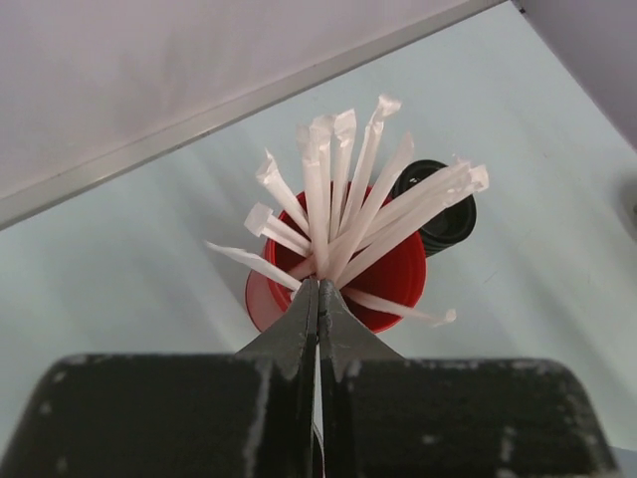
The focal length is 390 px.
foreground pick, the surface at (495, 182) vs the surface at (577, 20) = The surface at (495, 182)
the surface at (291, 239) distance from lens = 0.250 m
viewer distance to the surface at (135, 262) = 0.351 m
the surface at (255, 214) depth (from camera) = 0.190 m
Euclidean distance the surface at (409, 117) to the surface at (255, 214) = 0.369 m
